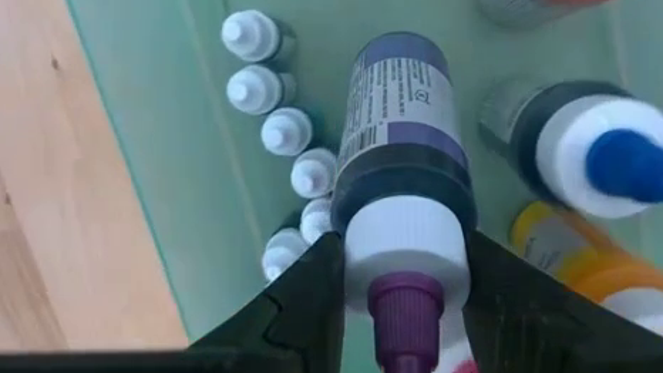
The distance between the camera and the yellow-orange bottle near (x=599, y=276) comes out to 12.5 centimeters.
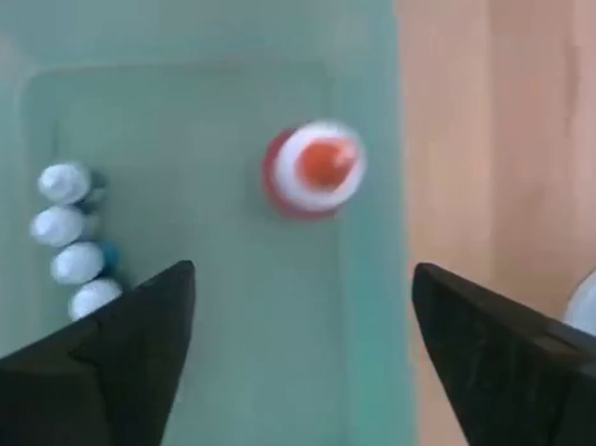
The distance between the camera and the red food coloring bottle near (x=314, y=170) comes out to 12.7 centimeters.
